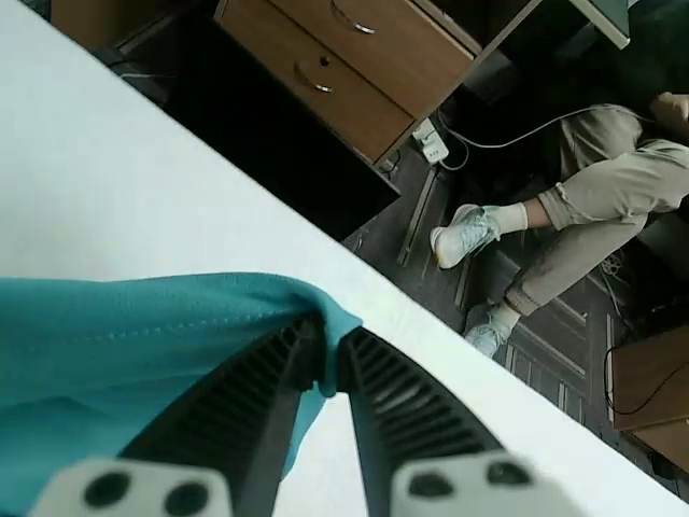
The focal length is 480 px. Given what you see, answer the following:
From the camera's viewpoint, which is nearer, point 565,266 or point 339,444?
point 339,444

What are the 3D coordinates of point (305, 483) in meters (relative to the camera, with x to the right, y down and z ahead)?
(-0.031, 0.142, 0.310)

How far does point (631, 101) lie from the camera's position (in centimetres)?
145.0

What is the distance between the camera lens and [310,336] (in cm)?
12.7

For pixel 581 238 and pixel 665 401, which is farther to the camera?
pixel 665 401

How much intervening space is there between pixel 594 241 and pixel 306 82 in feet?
2.863

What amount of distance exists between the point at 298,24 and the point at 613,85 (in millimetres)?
990

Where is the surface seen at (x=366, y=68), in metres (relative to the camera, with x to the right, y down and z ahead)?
(0.027, -0.434, 1.109)

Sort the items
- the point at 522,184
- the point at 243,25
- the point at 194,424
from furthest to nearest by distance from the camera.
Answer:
1. the point at 522,184
2. the point at 243,25
3. the point at 194,424

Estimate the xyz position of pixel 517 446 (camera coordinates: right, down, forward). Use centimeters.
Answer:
(13.9, 16.0, 41.6)

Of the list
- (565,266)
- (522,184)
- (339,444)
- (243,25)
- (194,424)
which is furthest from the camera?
(522,184)

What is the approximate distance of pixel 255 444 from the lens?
8.8 cm

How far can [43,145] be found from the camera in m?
0.320

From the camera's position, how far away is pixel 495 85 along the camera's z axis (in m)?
1.953

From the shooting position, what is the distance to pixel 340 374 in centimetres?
12.9

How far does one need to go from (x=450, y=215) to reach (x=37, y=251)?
148.8 cm

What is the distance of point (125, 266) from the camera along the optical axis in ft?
1.028

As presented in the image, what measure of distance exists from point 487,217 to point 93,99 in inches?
43.02

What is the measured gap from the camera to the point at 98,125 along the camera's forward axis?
1.146 feet

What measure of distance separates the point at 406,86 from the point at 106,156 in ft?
2.875

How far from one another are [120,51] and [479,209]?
100.5cm

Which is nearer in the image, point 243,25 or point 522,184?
point 243,25

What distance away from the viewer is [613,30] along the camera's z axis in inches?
49.63
